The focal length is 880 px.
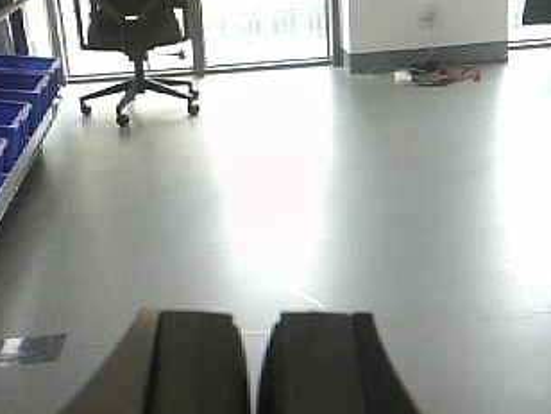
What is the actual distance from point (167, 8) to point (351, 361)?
4.131 meters

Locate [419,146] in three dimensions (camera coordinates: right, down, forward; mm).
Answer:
(574, -244, 3562)

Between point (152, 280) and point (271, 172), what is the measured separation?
3.256 feet

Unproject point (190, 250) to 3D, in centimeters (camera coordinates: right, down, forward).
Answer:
(-25.1, 12.8, 263.5)

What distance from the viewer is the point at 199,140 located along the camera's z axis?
3809mm

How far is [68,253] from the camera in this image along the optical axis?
264.3 centimetres

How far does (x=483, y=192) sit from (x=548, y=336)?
0.997 m

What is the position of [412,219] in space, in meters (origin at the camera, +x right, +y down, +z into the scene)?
(0.427, 0.038, 2.795)

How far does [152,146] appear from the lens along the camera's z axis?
3751mm

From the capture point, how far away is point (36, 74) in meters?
3.407

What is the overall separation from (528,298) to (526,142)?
1.426 meters

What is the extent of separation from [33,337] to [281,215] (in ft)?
3.291

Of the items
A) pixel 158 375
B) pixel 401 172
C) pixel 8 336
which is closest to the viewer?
pixel 158 375

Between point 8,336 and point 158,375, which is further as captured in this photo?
point 8,336

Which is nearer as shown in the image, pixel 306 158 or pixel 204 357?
pixel 204 357

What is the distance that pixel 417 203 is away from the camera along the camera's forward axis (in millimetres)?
2938

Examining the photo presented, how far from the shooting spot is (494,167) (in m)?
3.260

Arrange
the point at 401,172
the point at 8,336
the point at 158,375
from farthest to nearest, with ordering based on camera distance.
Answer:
the point at 401,172
the point at 8,336
the point at 158,375

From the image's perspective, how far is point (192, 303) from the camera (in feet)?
7.472

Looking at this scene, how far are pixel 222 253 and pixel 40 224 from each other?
699 millimetres

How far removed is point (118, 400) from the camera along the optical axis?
0.094m

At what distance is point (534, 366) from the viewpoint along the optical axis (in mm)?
1944

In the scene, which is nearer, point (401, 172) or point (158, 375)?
point (158, 375)
